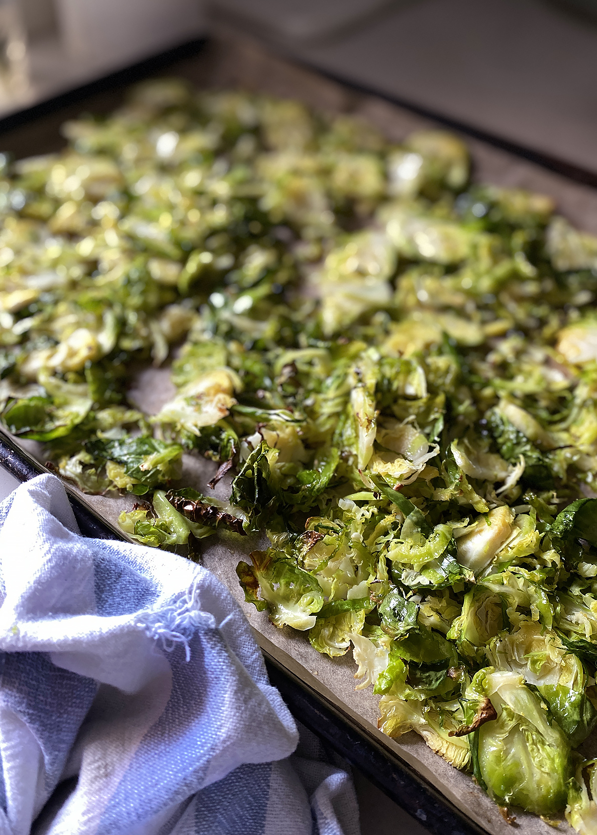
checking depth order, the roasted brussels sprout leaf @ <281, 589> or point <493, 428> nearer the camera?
Going with the roasted brussels sprout leaf @ <281, 589>.
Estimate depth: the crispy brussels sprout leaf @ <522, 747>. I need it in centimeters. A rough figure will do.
Close to 27 cm.
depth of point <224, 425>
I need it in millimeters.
It's roughly 330 mm from the lens.
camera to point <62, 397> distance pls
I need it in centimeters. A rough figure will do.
That's 35 cm.
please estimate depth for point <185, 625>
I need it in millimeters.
I'd estimate 270 mm.
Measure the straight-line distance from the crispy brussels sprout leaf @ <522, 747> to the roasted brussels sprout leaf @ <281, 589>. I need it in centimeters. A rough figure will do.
I get 7 cm.
